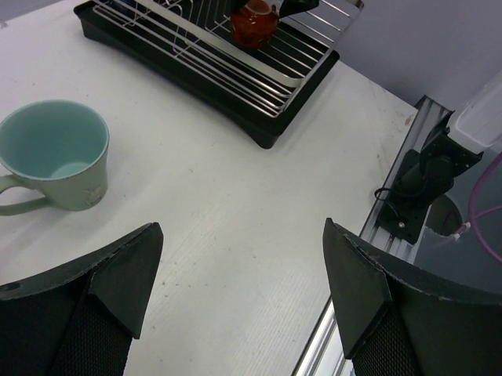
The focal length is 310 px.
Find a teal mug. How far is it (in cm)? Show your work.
Position in the image: (55, 141)
Endpoints: (54, 100), (54, 205)
Size in pixels = 205 − 100 = 105 px
Real size ≈ 12.2 cm
Depth = focal length × real size ÷ size in pixels = 310 × 12.2 ÷ 105 = 36.0 cm
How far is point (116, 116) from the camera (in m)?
0.478
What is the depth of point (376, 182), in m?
0.543
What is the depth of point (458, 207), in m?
0.555
